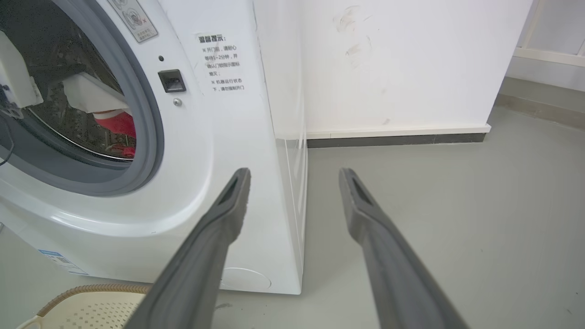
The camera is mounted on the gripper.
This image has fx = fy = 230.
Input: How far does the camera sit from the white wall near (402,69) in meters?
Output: 0.726
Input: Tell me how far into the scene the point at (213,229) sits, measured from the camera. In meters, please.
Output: 0.077
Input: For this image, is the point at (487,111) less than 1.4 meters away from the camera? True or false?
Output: True.
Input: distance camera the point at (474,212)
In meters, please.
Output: 0.610
